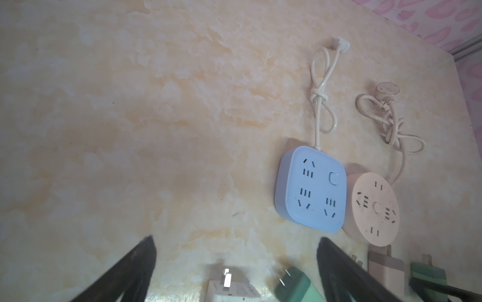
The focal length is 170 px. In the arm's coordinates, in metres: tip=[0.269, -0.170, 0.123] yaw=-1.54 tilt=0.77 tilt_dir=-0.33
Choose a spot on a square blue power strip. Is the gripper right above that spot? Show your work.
Square blue power strip: at (310, 193)
Where the gripper would land: (201, 221)
Offset right in the image ≈ 0.136 m
Offset up in the image ≈ 0.029 m
Image right, in the arm's axes = (cos(yaw), sin(yaw)) = (cos(-1.54), sin(-1.54)) = (0.031, -1.000)
Image up, in the arm's axes = (-sin(yaw), cos(yaw)) = (1.000, 0.031)
Move = offset right × image right + offset up × image up = 0.136 × (0.031, -1.000) + 0.029 × (1.000, 0.031) = (0.033, -0.135) m
Goal = tip + move = (0.269, -0.170) + (0.033, -0.135) = (0.302, -0.305) m
Distance to move = √(0.033² + (-0.135)²) = 0.139 m
Lined up (within 0.02 m)? 0.139 ≥ 0.02, so no
